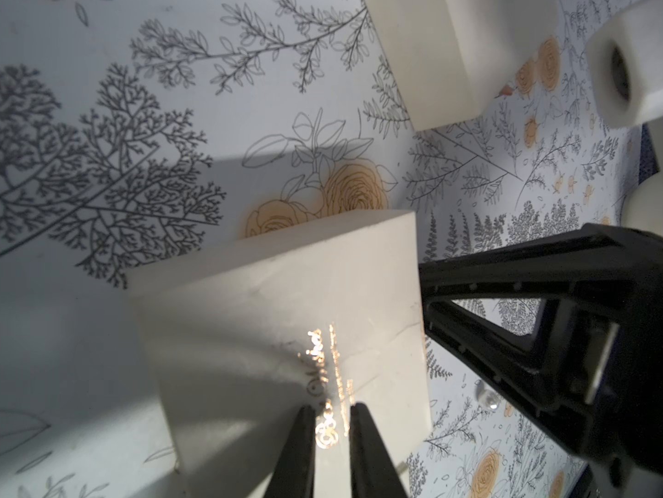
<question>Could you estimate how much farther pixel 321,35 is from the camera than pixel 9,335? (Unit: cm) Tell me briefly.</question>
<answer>Approximately 4.3 centimetres.</answer>
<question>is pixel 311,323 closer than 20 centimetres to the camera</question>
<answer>Yes</answer>
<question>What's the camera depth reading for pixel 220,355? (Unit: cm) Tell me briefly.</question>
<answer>Around 7.7 centimetres.</answer>
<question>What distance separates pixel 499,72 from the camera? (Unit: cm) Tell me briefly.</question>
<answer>13.4 centimetres, roughly.</answer>
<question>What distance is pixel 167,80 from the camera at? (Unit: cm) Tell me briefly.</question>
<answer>Roughly 9.4 centimetres from the viewpoint.</answer>
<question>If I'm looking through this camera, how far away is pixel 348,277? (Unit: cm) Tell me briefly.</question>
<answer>Roughly 9.7 centimetres.</answer>
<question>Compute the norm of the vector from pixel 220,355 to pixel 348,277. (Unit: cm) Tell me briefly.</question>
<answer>roughly 4.2 centimetres</answer>
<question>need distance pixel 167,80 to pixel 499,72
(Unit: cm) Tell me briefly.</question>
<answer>Roughly 13.3 centimetres in a straight line.</answer>
